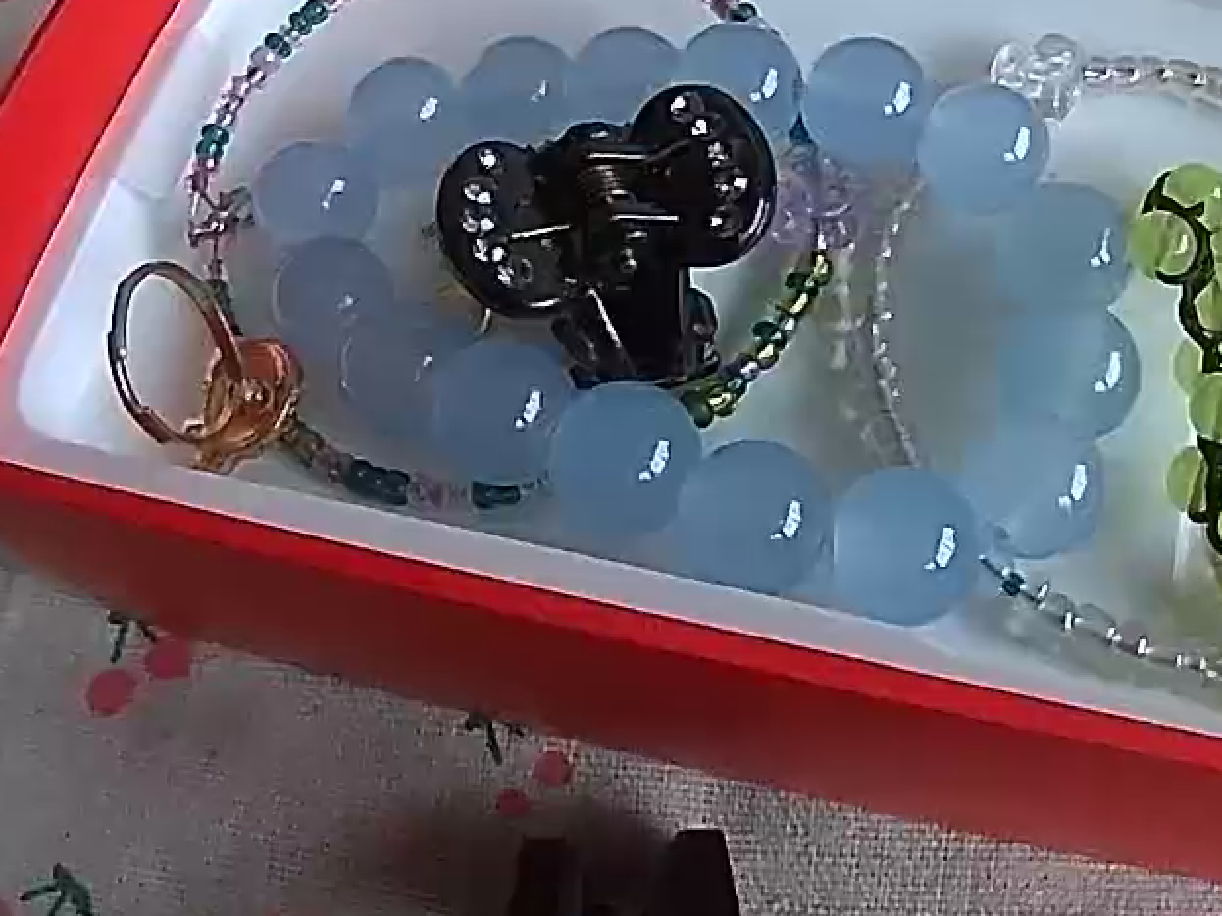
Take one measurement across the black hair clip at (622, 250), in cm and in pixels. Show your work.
True span ≈ 2.4 cm
Edges: (471, 296), (774, 206)
Span in pixels = √((774 - 471)² + (296 - 206)²) = 316 px
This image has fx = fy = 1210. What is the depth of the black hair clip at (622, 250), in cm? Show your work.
Distance = focal length × true span / span in pixels = 1210 × 2.4 / 316 = 9.2 cm
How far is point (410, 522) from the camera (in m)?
0.092
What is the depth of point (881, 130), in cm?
9.7
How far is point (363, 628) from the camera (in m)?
0.097
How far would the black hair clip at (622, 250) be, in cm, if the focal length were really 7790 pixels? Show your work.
Distance = focal length × true span / span in pixels = 7790 × 2.4 / 316 = 59.2 cm
